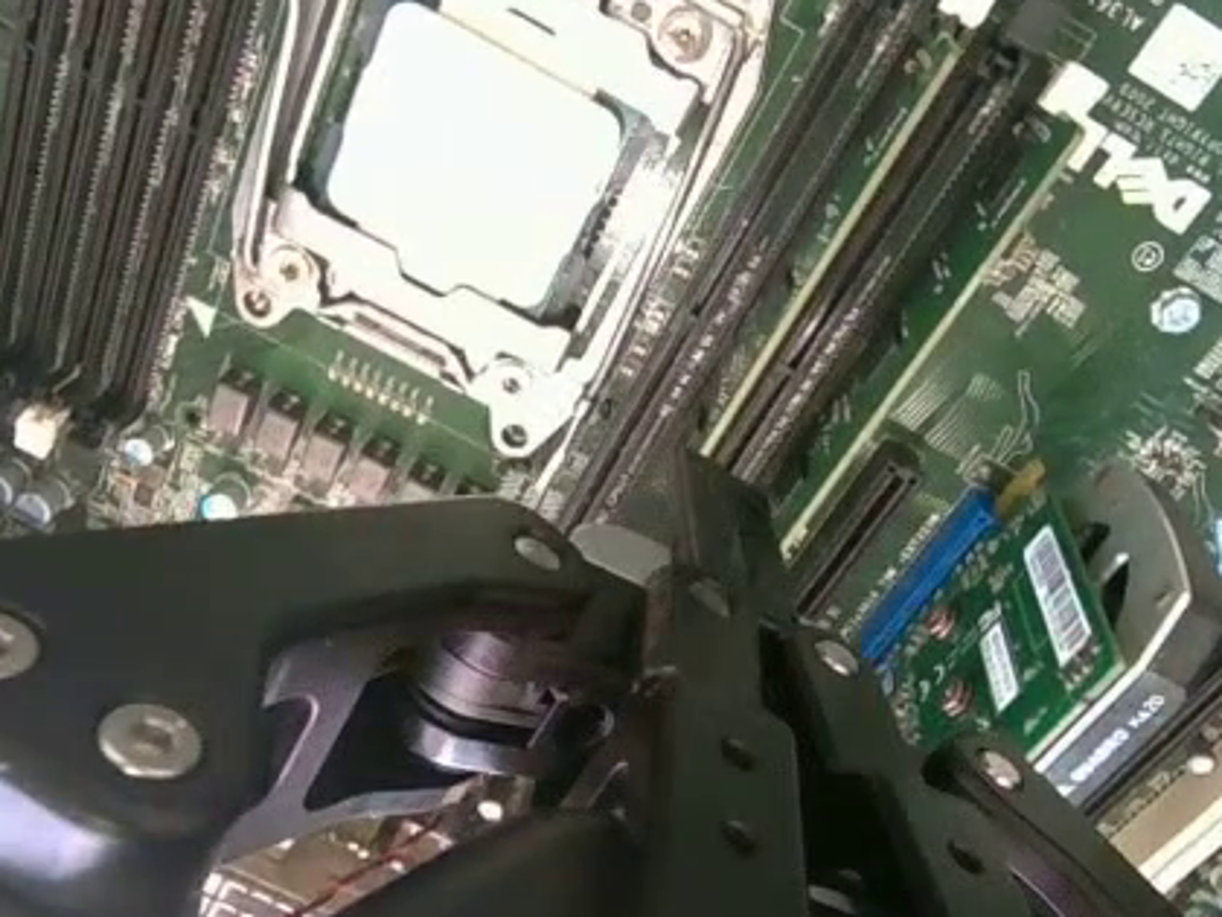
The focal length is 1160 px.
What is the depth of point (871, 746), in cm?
11.5
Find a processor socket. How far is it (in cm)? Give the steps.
Position in the image: (501, 100)
Edges: (259, 113), (691, 211)
Apparent size = √((691 - 259)² + (211 - 113)²) = 443 px
True size ≈ 7.8 cm
Depth = focal length · true size / apparent size = 1160 · 7.8 / 443 = 20.4 cm
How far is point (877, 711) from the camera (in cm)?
12.3
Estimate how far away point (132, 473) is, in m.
0.251
